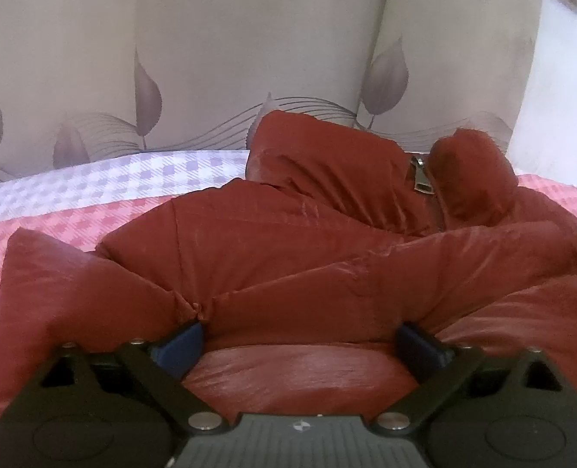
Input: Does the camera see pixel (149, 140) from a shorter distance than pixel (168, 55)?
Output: no
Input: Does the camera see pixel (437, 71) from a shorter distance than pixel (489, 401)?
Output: no
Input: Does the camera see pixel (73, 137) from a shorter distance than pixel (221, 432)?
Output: no
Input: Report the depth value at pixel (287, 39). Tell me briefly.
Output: Along the camera's viewing axis, pixel (287, 39) is 27.2 cm out.
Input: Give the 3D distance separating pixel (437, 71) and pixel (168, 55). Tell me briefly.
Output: The segment joining pixel (437, 71) and pixel (168, 55) has a length of 29.3 cm.
